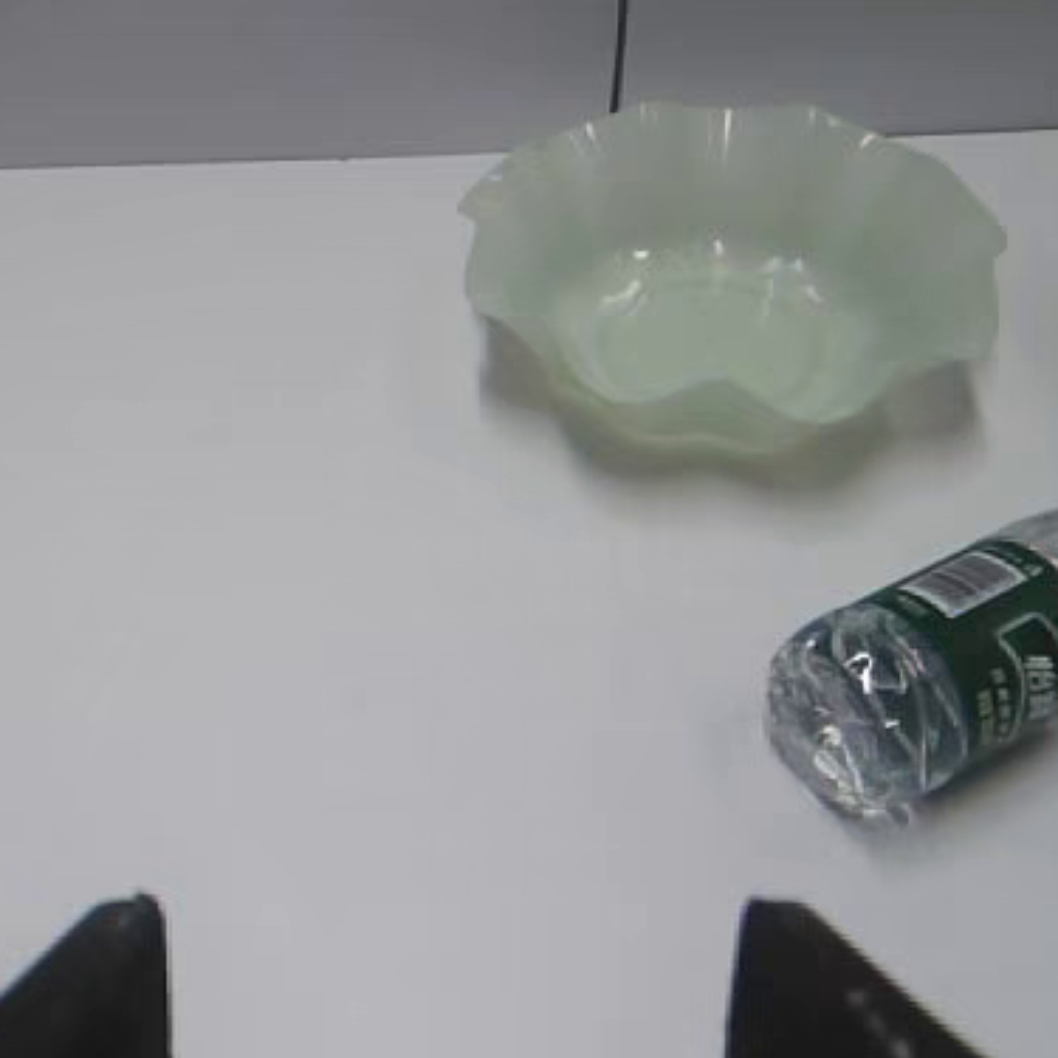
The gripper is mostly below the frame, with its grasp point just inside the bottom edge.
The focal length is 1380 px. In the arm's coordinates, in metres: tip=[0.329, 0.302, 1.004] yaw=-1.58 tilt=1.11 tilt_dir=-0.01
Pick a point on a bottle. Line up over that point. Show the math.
Bottle: at (977, 653)
Spot straight below the gripper: below the image
Offset right in the image: about 0.156 m
Offset up in the image: about 0.206 m
Image right, in the arm's axes = (cos(yaw), sin(yaw)) = (cos(-1.58), sin(-1.58)) = (-0.009, -1.000)
Image up, in the arm's axes = (-sin(yaw), cos(yaw)) = (1.000, -0.009)
Move = offset right * image right + offset up * image up = 0.156 * (-0.009, -1.000) + 0.206 * (1.000, -0.009) = (0.205, -0.158) m
New position = tip + move = (0.329, 0.302) + (0.205, -0.158) = (0.534, 0.144) m
Length of the move = sqrt(0.205^2 + (-0.158)^2) = 0.259 m
Lined up already (within 0.02 m)? 0.259 >= 0.02, so no
